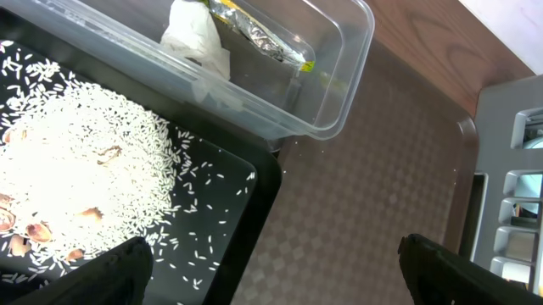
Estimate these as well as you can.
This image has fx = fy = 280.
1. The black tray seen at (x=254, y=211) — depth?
28.3 centimetres
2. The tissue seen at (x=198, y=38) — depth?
24.9 centimetres
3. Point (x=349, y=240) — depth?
33.1 centimetres
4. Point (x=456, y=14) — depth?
46.1 centimetres
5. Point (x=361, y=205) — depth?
34.3 centimetres
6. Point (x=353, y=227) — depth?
33.4 centimetres
